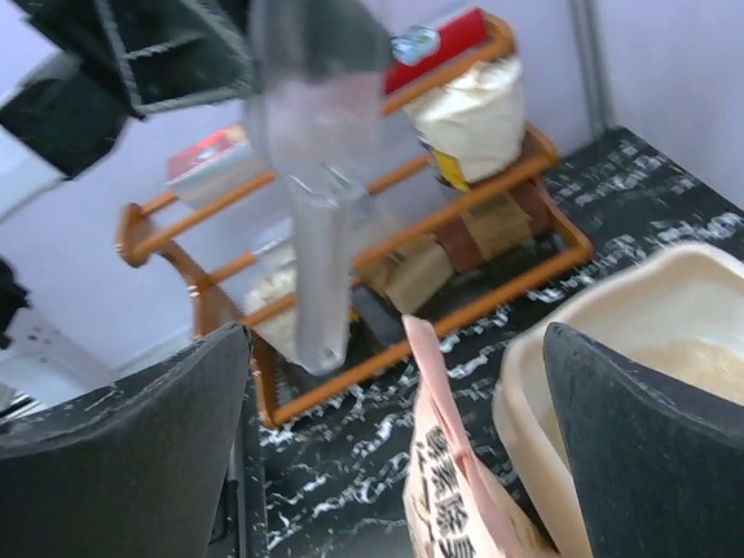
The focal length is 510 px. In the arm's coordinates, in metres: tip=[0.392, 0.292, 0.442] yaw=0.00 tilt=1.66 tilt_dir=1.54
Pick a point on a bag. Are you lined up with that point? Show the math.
Bag: pixel (470, 530)
Spot straight below the gripper: below the picture
Error right in the picture ≈ -0.039 m
Error up in the picture ≈ 0.020 m
Picture right, in the arm's axes = (cos(yaw), sin(yaw)) = (cos(0.00), sin(0.00)) = (1.000, 0.000)
Picture up, in the arm's axes = (-sin(yaw), cos(yaw)) = (0.000, 1.000)
Move = error right × picture right + error up × picture up = -0.039 × (1.000, 0.000) + 0.020 × (0.000, 1.000) = (-0.039, 0.020) m
Target = tip + move = (0.392, 0.292) + (-0.039, 0.020) = (0.353, 0.312) m
Distance to move = √((-0.039)² + 0.020²) = 0.044 m
Lined up (within 0.02 m)? 0.044 ≥ 0.02, so no
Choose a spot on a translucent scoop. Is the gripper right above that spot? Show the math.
Translucent scoop: pixel (320, 44)
Spot straight below the gripper: below the picture
Error right in the picture ≈ -0.006 m
Error up in the picture ≈ 0.082 m
Picture right, in the arm's axes = (cos(yaw), sin(yaw)) = (cos(0.00), sin(0.00)) = (1.000, 0.000)
Picture up, in the arm's axes = (-sin(yaw), cos(yaw)) = (0.000, 1.000)
Move = error right × picture right + error up × picture up = -0.006 × (1.000, 0.000) + 0.082 × (0.000, 1.000) = (-0.006, 0.082) m
Target = tip + move = (0.392, 0.292) + (-0.006, 0.082) = (0.386, 0.374) m
Distance to move = √((-0.006)² + 0.082²) = 0.082 m
Lined up (within 0.02 m)? 0.082 ≥ 0.02, so no
